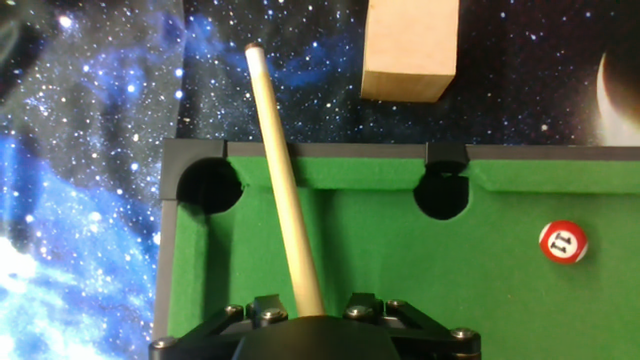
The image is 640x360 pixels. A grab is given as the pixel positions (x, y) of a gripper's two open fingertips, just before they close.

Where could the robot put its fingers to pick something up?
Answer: [[552, 279], [556, 203]]

